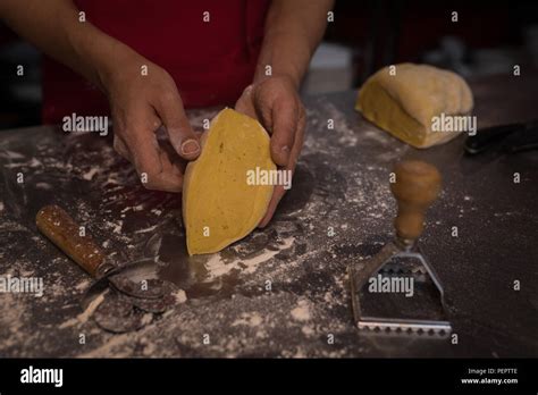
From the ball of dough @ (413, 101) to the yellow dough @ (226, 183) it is 228mm.
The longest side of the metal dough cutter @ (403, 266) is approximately 118mm.
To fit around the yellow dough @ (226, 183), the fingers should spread 66mm.
